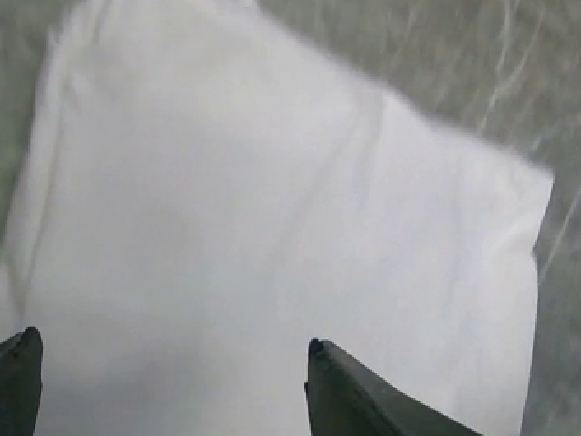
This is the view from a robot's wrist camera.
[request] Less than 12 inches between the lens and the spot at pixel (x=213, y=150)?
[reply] Yes
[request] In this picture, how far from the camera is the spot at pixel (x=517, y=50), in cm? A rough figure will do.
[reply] 40 centimeters
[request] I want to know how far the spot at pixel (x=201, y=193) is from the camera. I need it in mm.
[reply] 236 millimeters
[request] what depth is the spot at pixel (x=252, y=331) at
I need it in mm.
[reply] 247 millimeters
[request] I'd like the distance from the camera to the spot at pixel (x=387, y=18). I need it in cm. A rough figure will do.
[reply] 33 centimeters
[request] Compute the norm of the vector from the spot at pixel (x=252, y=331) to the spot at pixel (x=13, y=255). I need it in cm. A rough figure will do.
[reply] 9 centimeters
